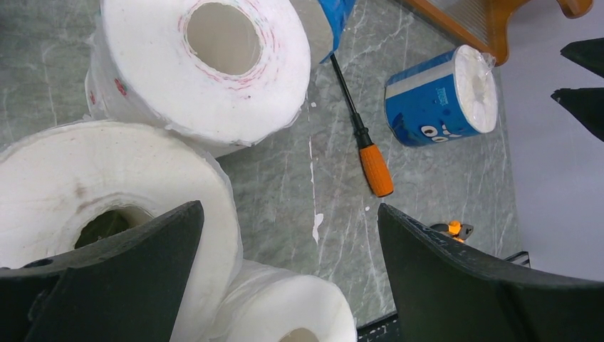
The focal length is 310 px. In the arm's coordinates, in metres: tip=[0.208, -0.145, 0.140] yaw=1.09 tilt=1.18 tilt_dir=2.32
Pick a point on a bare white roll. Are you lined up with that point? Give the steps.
Bare white roll: at (283, 306)
Spot straight below the gripper: (192, 215)
Gap right in the picture ≈ 0.021 m
Gap up in the picture ≈ -0.055 m
Picture right, in the arm's axes = (cos(yaw), sin(yaw)) = (cos(1.09), sin(1.09)) = (0.462, 0.887)
Picture up, in the arm's axes = (-sin(yaw), cos(yaw)) = (-0.887, 0.462)
Move = gap right × picture right + gap up × picture up = 0.021 × (0.462, 0.887) + (-0.055) × (-0.887, 0.462) = (0.058, -0.007) m
Goal = tip + move = (0.208, -0.145) + (0.058, -0.007) = (0.266, -0.152) m
Distance to move = √(0.058² + (-0.007)²) = 0.058 m
Lined up (within 0.02 m)? 0.058 ≥ 0.02, so no
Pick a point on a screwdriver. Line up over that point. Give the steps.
Screwdriver: at (376, 171)
Spot straight below the gripper: (192, 215)
Gap right in the picture ≈ 0.208 m
Gap up in the picture ≈ 0.058 m
Picture right, in the arm's axes = (cos(yaw), sin(yaw)) = (cos(1.09), sin(1.09)) = (0.462, 0.887)
Picture up, in the arm's axes = (-sin(yaw), cos(yaw)) = (-0.887, 0.462)
Move = gap right × picture right + gap up × picture up = 0.208 × (0.462, 0.887) + 0.058 × (-0.887, 0.462) = (0.045, 0.211) m
Goal = tip + move = (0.208, -0.145) + (0.045, 0.211) = (0.253, 0.066) m
Distance to move = √(0.045² + 0.211²) = 0.216 m
Lined up to begin with (within 0.02 m)? 0.216 ≥ 0.02, so no
